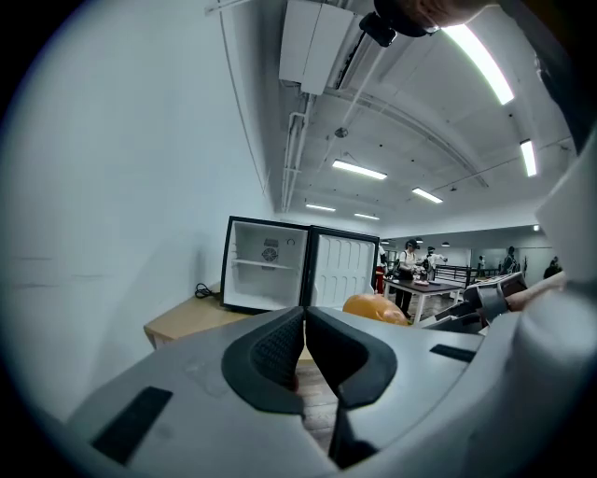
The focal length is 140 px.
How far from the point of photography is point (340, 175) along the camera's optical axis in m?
3.584

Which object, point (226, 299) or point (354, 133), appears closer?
point (226, 299)

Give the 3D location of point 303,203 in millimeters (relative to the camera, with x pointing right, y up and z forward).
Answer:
(134, 1134, 4334)

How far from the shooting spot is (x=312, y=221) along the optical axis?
436.7cm

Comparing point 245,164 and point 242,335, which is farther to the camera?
point 245,164

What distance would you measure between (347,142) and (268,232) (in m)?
2.788

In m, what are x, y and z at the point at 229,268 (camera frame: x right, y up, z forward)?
(-0.340, -0.142, 0.632)

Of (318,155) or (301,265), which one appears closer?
(301,265)

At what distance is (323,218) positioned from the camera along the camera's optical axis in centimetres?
439.0

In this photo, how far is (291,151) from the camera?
2.035 meters

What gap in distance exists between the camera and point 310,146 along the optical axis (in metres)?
2.712

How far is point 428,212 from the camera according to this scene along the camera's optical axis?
364.7cm

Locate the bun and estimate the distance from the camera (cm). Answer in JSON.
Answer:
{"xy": [376, 307], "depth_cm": 15.6}

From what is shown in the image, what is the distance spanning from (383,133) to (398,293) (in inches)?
114.02

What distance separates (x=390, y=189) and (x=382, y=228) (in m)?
1.415

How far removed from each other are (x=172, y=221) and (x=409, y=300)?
3.028 metres

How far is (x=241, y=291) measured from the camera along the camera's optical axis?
0.764 meters

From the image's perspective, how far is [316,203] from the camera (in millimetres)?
4350
